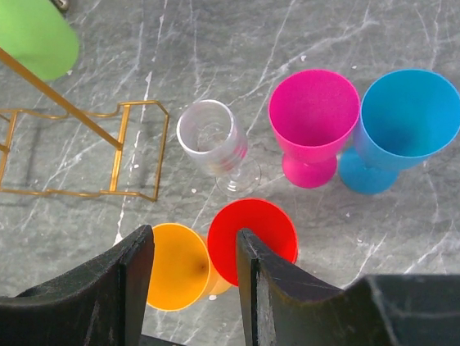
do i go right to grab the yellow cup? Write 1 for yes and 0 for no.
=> 0
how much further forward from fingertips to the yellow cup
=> Approx. 8.8 centimeters.
